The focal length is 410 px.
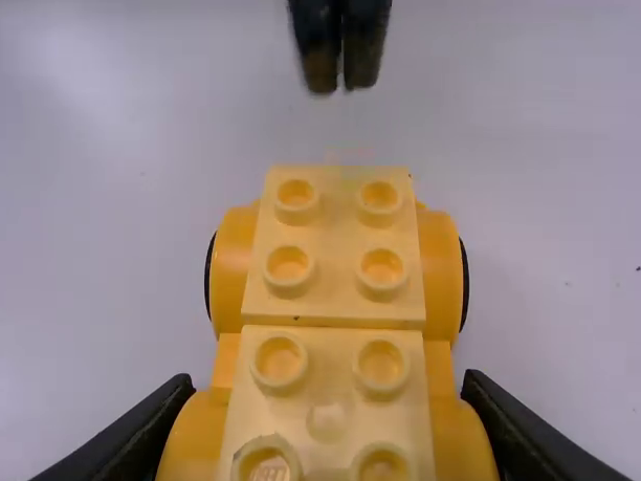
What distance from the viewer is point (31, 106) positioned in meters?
0.180

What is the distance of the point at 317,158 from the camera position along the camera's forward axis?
0.503ft

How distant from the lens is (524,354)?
107 mm

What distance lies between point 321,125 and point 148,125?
71 mm

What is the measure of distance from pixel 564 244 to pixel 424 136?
0.063 metres

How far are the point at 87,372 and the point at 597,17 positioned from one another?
272 millimetres

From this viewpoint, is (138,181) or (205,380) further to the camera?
(138,181)

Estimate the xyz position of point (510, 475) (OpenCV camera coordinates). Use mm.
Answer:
(32, 40, 68)

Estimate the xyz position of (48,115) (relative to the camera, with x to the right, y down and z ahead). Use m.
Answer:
(-0.116, -0.053, 0.176)

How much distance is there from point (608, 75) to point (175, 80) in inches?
7.58

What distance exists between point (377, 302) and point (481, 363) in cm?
5.1

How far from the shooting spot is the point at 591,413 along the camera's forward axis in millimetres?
97

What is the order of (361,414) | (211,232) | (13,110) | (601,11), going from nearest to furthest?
(361,414) < (211,232) < (13,110) < (601,11)

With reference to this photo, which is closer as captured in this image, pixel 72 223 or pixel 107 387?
pixel 107 387

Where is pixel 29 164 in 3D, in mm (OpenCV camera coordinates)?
(-112, -29, 158)

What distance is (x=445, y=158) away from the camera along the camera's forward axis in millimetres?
151

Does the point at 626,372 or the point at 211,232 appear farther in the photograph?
the point at 211,232

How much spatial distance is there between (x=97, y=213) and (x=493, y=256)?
0.433 ft

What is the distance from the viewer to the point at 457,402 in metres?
0.076

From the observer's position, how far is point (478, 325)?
0.112 m

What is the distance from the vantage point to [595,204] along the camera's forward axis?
136 millimetres

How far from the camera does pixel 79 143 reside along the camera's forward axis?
0.539 ft

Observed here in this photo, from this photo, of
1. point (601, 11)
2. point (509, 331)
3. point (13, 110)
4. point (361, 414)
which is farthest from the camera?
point (601, 11)
